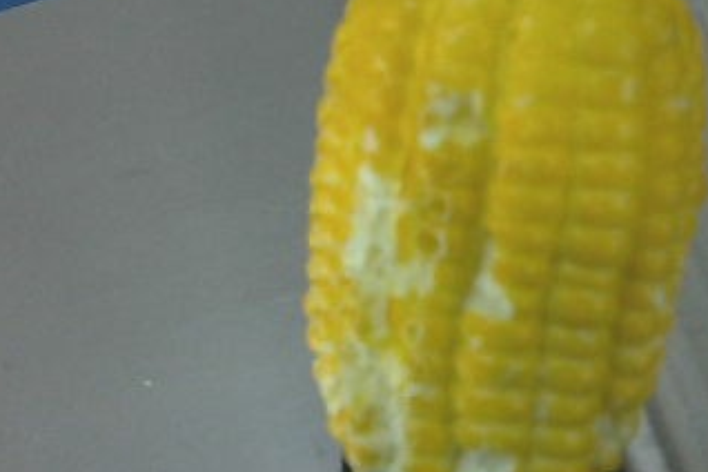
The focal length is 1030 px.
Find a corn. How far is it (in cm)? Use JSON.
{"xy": [510, 168], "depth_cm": 11.1}
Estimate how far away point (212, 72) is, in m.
0.43
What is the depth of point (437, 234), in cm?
11.3
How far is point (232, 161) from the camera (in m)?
0.42
